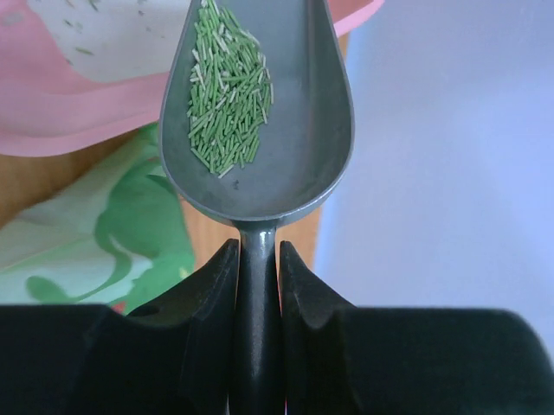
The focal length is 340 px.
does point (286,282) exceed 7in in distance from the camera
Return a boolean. false
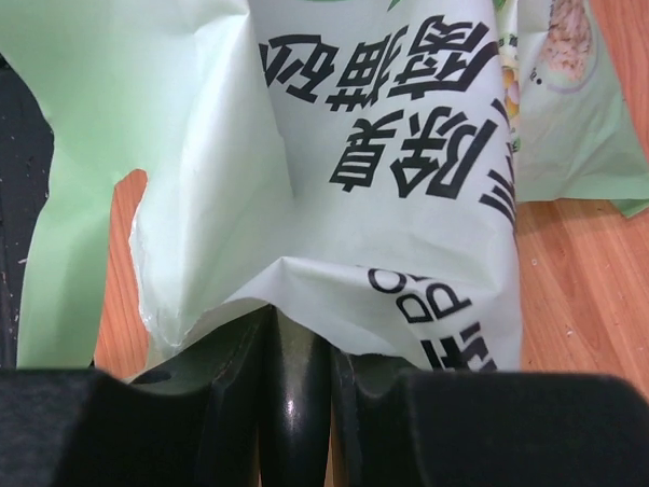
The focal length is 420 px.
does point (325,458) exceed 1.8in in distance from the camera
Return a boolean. true
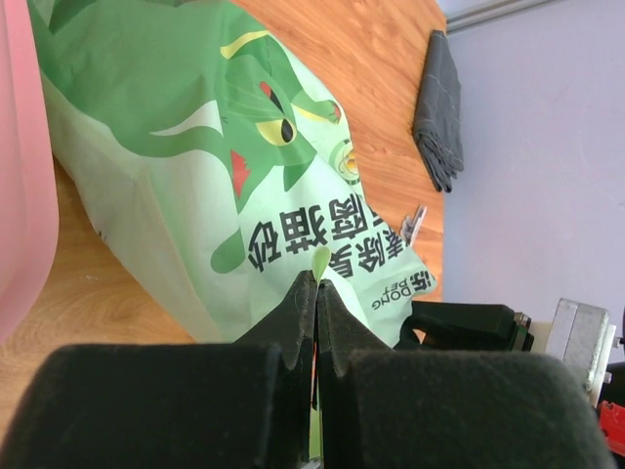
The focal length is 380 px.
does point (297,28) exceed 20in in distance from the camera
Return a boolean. false
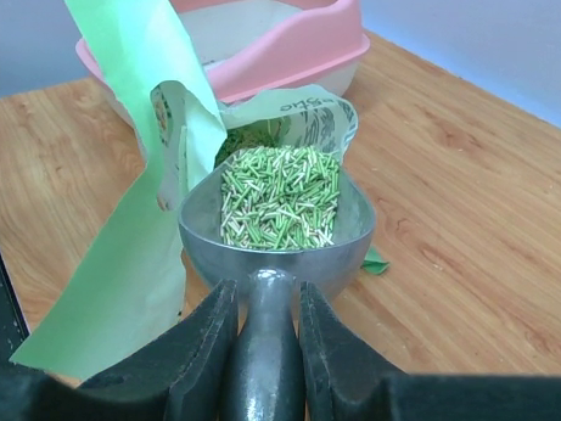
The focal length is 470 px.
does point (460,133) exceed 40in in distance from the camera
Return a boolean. false
